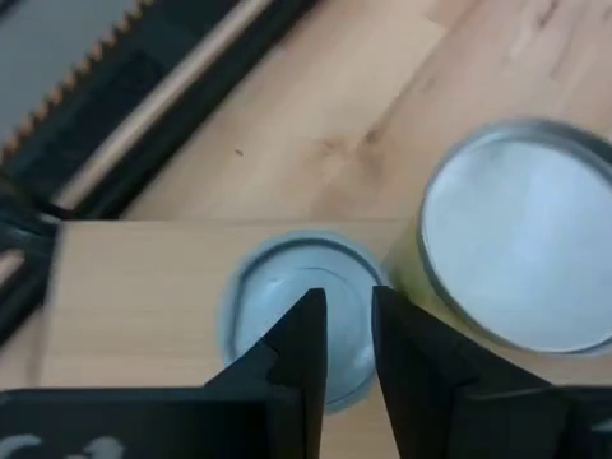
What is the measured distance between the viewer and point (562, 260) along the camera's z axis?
11.0 cm

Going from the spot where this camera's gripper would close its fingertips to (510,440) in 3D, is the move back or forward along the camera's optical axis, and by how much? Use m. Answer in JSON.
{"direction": "back", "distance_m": 0.064}

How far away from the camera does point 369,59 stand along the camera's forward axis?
0.299 metres

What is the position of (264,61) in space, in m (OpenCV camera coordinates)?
(-0.030, -0.122, 0.301)

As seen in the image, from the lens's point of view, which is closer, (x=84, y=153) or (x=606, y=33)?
(x=606, y=33)

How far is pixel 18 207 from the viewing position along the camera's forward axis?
0.820 feet

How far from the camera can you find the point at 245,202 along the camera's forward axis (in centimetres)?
26.9

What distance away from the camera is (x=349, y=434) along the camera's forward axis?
0.184 meters

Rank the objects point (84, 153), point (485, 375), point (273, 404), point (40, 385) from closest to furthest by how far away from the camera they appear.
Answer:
point (273, 404), point (485, 375), point (40, 385), point (84, 153)

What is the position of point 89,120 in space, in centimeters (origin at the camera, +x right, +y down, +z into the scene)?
(-31.8, -16.0, 60.8)

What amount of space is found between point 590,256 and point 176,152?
0.244 meters

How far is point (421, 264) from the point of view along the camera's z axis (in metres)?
0.116

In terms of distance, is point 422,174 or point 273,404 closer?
point 273,404

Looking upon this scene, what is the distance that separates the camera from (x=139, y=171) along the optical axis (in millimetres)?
262

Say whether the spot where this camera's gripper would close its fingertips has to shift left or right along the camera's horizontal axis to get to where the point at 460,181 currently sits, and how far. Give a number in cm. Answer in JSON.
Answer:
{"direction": "right", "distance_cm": 3.4}

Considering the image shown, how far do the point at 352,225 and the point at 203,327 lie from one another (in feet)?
0.296

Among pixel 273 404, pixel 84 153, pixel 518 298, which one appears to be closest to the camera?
pixel 273 404

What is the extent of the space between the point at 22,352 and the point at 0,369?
1.5 cm

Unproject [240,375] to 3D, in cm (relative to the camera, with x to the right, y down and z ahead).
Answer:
(-1.0, 2.2, 6.1)

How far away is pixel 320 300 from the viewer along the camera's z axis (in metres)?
0.097

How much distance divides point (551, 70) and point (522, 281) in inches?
9.89

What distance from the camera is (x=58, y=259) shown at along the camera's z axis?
0.215m

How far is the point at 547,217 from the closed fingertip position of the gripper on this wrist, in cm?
6.1

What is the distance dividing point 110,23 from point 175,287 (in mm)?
1520

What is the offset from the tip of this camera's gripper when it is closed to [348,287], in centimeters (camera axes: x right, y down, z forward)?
(0.4, 0.1, 4.2)

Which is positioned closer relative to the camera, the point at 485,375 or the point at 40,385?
the point at 485,375

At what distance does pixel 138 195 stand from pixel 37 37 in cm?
151.0
